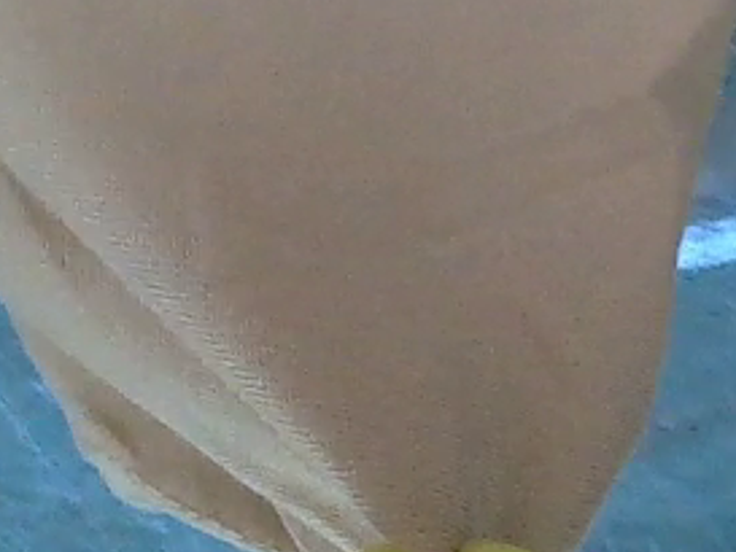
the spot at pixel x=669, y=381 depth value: 0.164 m
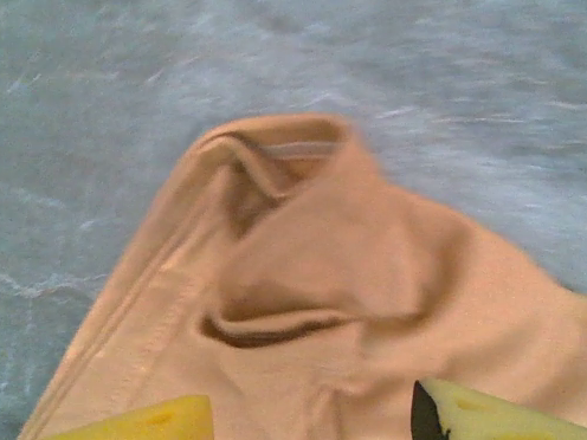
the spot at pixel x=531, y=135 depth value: 0.154 m
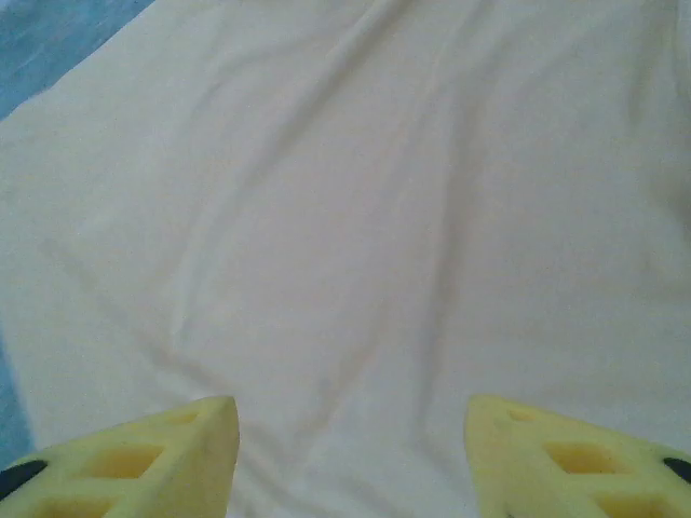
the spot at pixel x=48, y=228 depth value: 0.363 m
